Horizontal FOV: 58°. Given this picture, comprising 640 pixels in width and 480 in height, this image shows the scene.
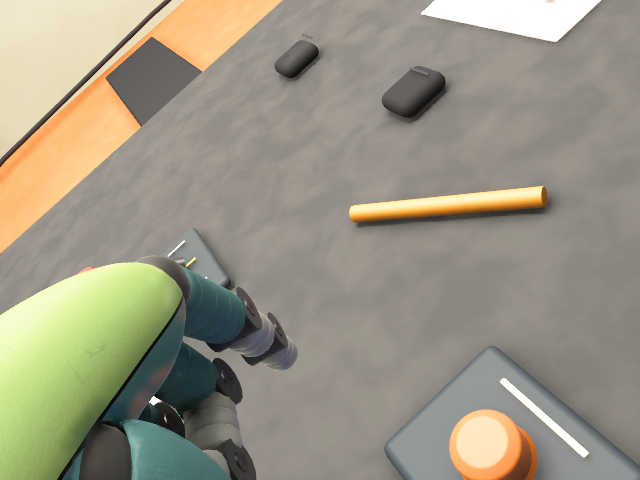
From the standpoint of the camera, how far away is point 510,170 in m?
0.477

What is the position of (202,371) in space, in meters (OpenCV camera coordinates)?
(-0.035, 0.039, 0.171)

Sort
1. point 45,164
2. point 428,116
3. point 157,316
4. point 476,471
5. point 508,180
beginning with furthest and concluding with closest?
point 45,164
point 428,116
point 508,180
point 476,471
point 157,316

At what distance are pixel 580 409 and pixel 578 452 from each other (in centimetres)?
3.6

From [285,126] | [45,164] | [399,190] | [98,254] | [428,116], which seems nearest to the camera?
[399,190]

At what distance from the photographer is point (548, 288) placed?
391 millimetres

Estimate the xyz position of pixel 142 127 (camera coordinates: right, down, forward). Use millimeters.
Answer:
(-306, -194, 997)

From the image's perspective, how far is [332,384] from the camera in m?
0.438

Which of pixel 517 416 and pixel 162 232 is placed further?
pixel 162 232

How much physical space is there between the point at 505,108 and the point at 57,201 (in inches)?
33.56

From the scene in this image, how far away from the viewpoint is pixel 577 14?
1.808 feet

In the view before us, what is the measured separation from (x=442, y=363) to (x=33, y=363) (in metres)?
0.341

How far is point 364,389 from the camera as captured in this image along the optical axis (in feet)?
1.379

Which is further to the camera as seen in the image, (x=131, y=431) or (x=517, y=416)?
(x=517, y=416)

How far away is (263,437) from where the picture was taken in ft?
1.451

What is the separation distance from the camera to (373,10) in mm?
798

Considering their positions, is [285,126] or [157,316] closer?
[157,316]

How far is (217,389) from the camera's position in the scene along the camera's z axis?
6.88 inches

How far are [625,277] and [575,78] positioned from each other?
0.705ft

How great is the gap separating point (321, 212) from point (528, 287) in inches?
9.29

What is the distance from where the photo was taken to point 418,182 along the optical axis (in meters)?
0.528

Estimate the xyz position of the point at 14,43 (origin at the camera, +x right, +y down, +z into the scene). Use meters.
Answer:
(-1.195, -0.768, 2.260)

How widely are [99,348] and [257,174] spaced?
600mm
